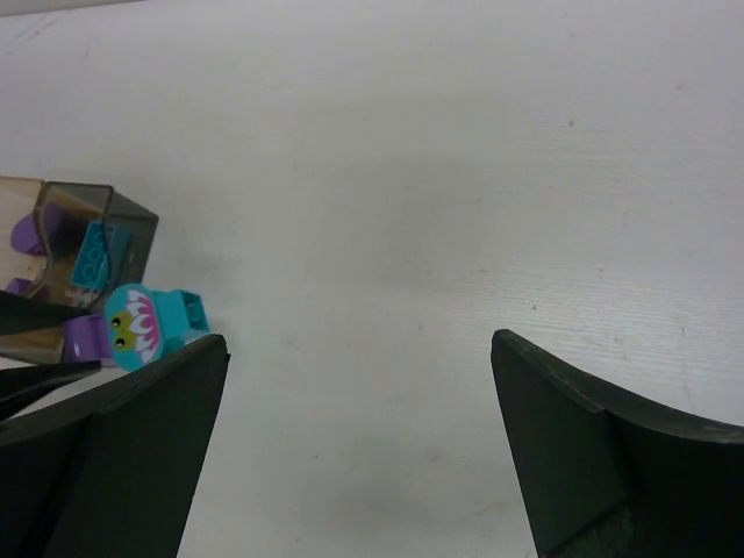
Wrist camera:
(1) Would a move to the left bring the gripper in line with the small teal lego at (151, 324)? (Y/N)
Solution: Y.
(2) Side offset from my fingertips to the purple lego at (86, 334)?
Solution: Left by 0.190 m.
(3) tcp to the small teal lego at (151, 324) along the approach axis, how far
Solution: 0.100 m.
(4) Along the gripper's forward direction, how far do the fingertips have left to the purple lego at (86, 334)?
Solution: 0.092 m.
